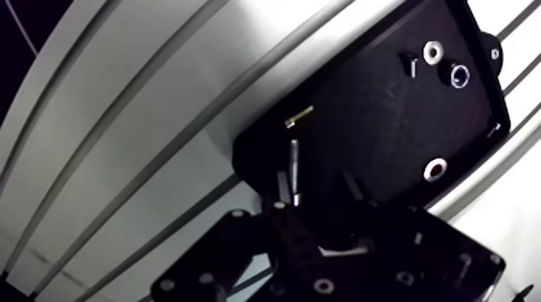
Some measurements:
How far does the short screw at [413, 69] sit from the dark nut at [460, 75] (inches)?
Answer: approximately 1.7 in
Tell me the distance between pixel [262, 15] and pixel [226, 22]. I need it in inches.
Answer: approximately 0.9 in
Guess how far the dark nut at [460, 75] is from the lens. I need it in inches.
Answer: approximately 7.3 in
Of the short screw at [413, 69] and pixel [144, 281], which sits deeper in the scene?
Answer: pixel [144, 281]
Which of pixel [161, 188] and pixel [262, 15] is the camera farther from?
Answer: pixel [161, 188]
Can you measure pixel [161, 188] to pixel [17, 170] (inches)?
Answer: approximately 5.6 in
